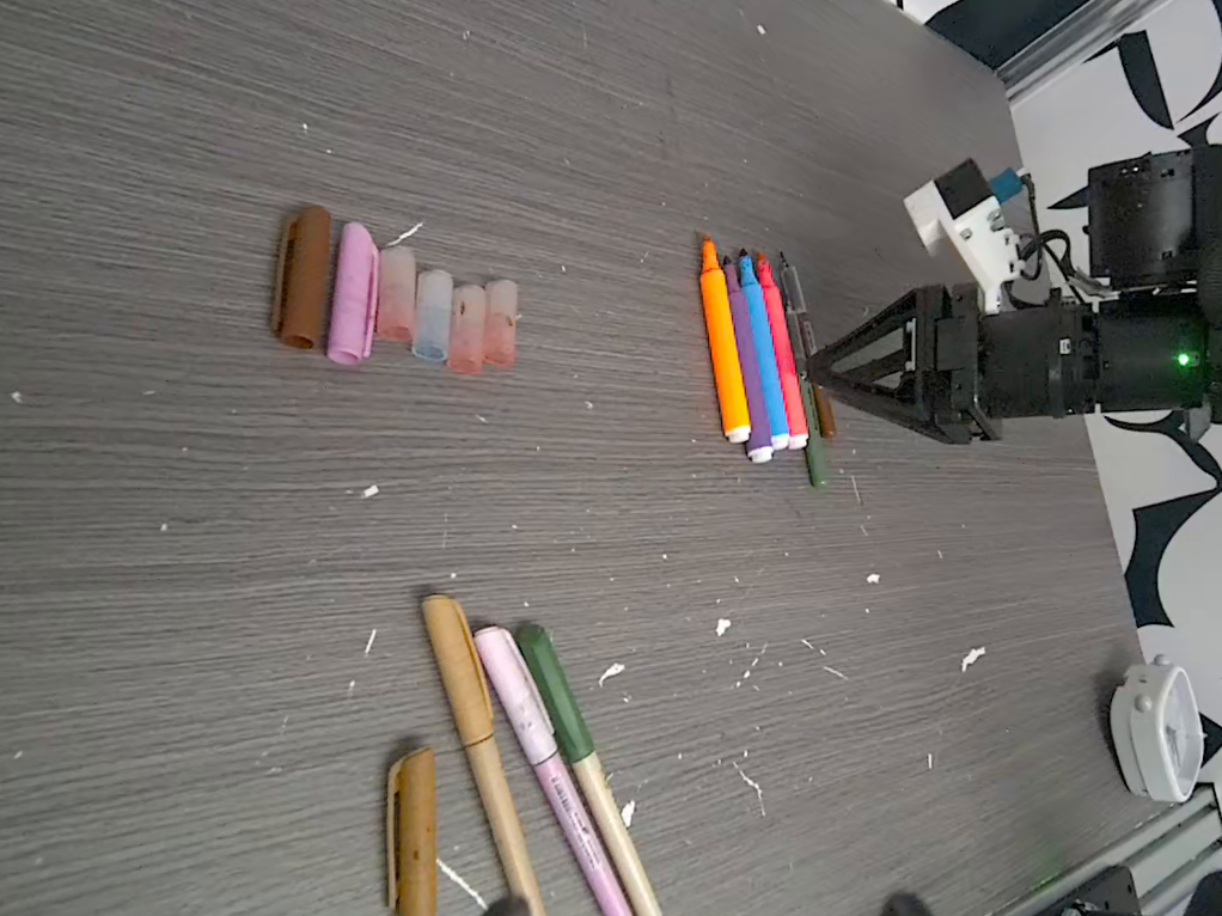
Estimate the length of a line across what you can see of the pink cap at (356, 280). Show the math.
Physical span: about 6.0 cm
Edges: (348, 365), (362, 226)
Span in the image = sqrt((362 - 348)^2 + (365 - 226)^2) = 140 px
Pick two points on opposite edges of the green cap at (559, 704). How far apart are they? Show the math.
Physical span: about 6.0 cm
Edges: (526, 623), (582, 758)
Span in the image = sqrt((582 - 526)^2 + (758 - 623)^2) = 146 px
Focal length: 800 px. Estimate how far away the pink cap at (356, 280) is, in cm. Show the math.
Distance from the camera = focal length * physical span / span in the image = 800 * 6.0 / 140 = 34.3 cm
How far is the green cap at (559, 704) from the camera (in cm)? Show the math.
Distance from the camera = focal length * physical span / span in the image = 800 * 6.0 / 146 = 32.9 cm
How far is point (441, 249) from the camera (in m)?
0.384
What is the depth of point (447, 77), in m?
0.410
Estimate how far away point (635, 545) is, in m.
0.413
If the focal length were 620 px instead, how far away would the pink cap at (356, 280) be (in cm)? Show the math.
Distance from the camera = focal length * physical span / span in the image = 620 * 6.0 / 140 = 26.6 cm
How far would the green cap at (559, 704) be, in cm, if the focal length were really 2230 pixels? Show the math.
Distance from the camera = focal length * physical span / span in the image = 2230 * 6.0 / 146 = 91.6 cm
